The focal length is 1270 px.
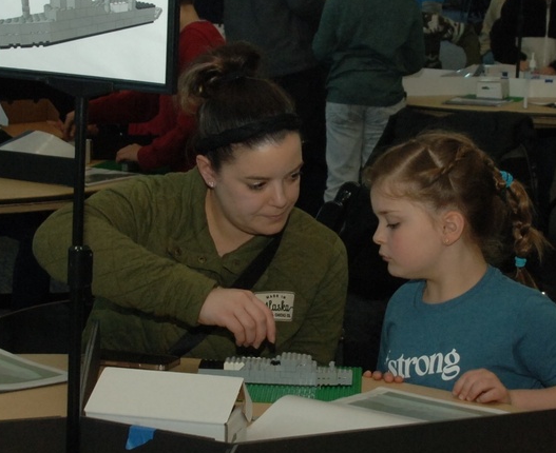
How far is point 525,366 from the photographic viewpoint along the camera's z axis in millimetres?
2069

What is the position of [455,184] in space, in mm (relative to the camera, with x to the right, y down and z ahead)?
(307, -72, 2226)

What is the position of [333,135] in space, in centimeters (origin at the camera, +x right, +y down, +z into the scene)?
(24, -40, 559)

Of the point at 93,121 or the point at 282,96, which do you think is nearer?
the point at 282,96

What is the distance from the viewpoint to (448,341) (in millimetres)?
2118

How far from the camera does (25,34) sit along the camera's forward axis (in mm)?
1295

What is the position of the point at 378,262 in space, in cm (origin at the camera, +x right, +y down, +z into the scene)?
(25, 9, 325)

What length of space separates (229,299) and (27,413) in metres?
0.36

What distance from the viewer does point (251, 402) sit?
163 centimetres

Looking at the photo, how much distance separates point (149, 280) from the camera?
2.00 metres

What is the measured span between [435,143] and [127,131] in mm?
2622

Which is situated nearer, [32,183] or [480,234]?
[480,234]

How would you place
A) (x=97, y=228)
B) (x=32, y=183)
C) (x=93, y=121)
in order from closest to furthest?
(x=97, y=228) → (x=32, y=183) → (x=93, y=121)

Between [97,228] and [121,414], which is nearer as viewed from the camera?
[121,414]

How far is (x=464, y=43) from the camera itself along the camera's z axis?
28.2ft

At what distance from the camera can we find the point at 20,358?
1.92 meters

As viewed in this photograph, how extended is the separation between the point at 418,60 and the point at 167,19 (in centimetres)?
431

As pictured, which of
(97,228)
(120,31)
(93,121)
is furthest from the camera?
(93,121)

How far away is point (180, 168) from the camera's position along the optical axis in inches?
161

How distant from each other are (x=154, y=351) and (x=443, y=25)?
239 inches

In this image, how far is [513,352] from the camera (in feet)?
6.80

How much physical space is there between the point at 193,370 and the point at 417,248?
1.59 feet

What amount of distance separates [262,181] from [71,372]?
949 millimetres
